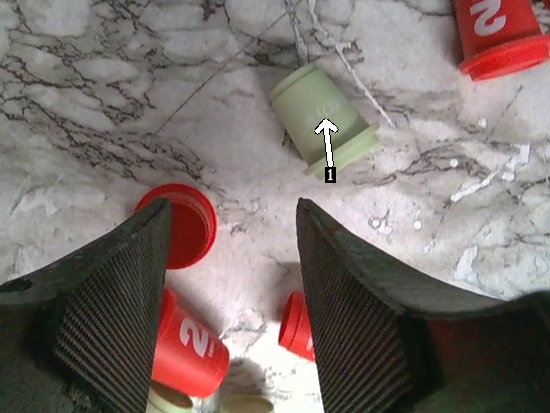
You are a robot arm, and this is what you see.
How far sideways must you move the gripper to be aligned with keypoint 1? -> Right 4.1 centimeters
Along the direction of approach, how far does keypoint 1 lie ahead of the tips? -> 3.5 centimeters
